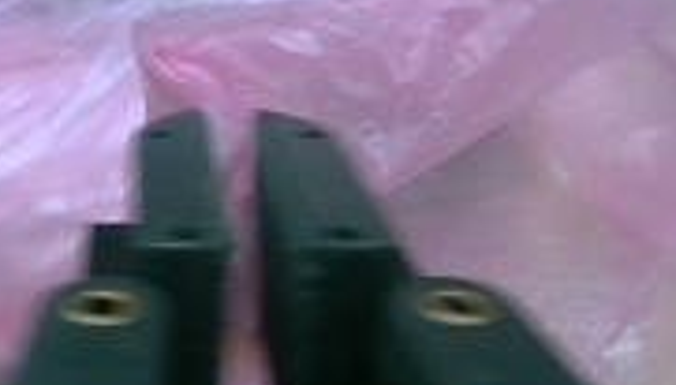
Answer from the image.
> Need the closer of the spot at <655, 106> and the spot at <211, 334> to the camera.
The spot at <211, 334>.
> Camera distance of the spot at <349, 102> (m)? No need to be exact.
0.14 m.
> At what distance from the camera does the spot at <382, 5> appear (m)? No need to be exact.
0.14 m.
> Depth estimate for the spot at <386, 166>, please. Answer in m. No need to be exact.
0.14 m.
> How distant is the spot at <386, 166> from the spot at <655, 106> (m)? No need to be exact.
0.05 m.
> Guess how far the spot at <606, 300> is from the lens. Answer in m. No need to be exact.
0.16 m.
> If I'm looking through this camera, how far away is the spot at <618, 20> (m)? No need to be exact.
0.15 m.
